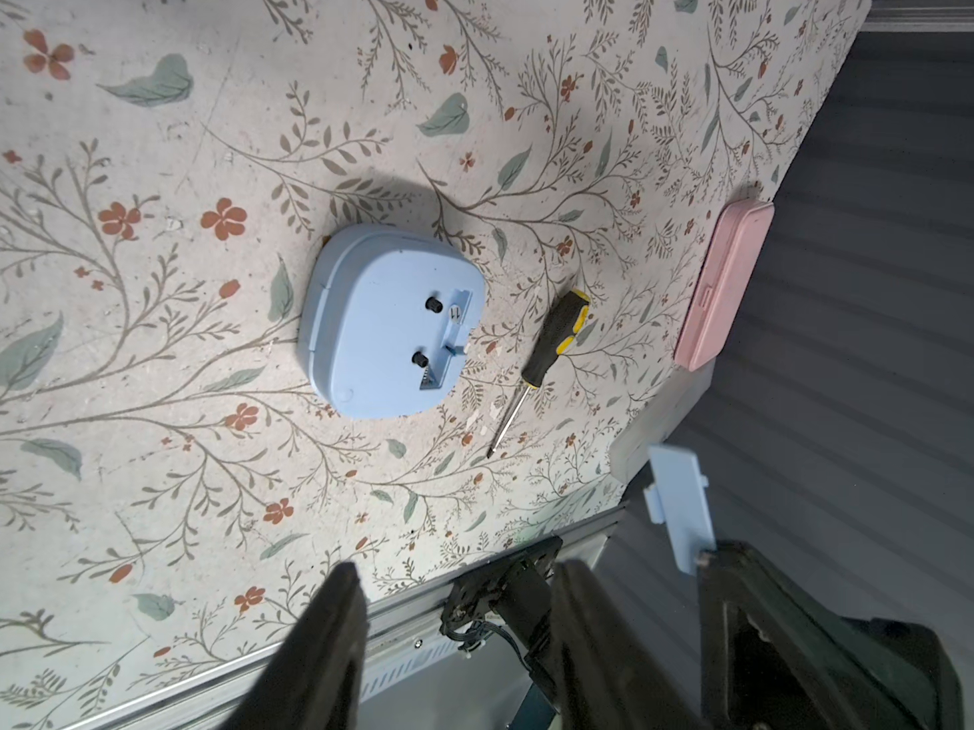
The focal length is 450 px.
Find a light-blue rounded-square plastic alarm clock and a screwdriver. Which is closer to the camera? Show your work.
Light-blue rounded-square plastic alarm clock: at (394, 304), depth ≈ 21.1 cm
Screwdriver: at (567, 315), depth ≈ 35.1 cm
Comparison: 21.1 < 35.1
Answer: light-blue rounded-square plastic alarm clock
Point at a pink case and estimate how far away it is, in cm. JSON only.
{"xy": [745, 218], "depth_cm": 48.6}
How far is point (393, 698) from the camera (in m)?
0.46
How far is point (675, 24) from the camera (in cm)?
32.0
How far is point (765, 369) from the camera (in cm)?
62.1
